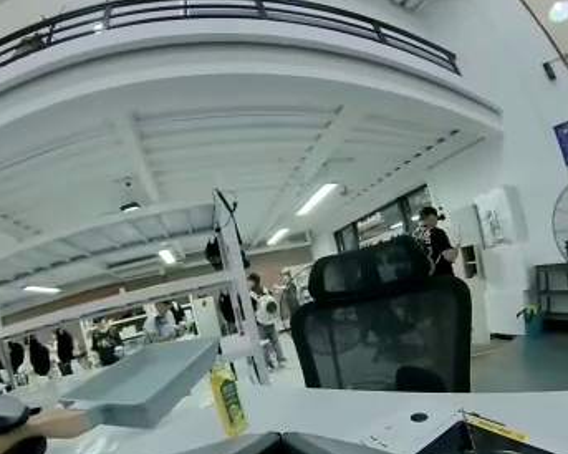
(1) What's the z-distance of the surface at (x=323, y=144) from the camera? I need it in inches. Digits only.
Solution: 113
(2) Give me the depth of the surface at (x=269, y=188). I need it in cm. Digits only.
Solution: 397
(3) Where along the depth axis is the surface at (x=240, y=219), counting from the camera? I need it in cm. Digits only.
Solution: 446
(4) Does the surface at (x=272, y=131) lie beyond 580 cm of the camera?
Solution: No
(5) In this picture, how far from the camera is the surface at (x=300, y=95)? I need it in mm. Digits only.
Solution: 1906
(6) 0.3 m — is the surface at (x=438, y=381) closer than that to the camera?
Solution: No
